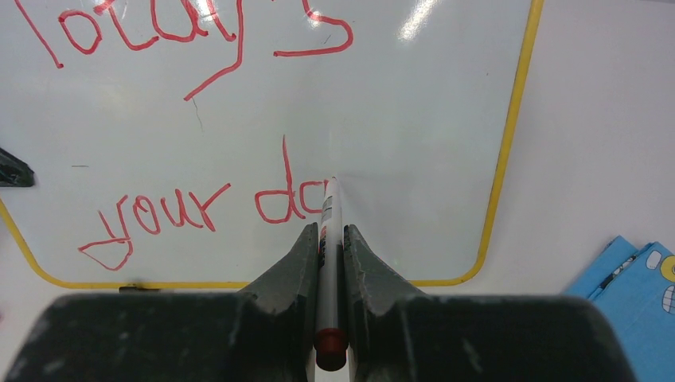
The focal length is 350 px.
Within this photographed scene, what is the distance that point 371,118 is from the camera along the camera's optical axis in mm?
221

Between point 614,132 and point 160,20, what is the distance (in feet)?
1.437

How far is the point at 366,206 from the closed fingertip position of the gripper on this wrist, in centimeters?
10.3

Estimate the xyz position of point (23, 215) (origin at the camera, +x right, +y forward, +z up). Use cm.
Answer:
(-23.6, 25.8, -1.8)

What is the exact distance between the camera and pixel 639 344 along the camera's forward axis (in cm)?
26.7

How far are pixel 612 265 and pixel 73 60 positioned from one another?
0.436 metres

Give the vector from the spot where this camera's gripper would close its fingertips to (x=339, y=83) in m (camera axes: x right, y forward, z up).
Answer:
(0.004, 0.061, 0.083)

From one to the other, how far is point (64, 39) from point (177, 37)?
6.7 cm

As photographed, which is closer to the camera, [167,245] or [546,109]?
[167,245]

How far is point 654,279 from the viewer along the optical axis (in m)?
0.289

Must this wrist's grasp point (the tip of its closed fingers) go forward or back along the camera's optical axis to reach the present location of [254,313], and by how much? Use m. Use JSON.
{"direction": "back", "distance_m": 0.109}

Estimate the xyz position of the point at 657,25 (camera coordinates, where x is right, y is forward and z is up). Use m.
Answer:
(0.415, 0.442, 0.214)

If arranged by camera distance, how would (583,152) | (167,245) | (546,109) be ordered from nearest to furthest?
(167,245) → (583,152) → (546,109)

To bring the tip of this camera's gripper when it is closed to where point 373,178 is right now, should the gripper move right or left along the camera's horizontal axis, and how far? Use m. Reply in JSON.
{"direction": "right", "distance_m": 0.028}

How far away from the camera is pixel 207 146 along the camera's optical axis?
0.758 feet

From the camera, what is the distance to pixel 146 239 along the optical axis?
26.7cm

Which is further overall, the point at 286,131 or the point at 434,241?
the point at 434,241

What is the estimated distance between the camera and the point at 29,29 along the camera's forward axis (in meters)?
0.197

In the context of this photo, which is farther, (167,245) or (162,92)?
(167,245)

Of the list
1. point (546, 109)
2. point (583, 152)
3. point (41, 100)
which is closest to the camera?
point (41, 100)

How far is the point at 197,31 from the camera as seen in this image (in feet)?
0.648

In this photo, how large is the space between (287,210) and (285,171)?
0.102ft

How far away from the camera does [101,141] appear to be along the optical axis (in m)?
0.230

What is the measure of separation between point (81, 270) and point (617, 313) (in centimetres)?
44.1

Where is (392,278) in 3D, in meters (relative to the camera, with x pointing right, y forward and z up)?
(0.014, 0.087, -0.022)

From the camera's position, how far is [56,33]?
198mm

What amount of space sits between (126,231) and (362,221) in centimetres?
18.2
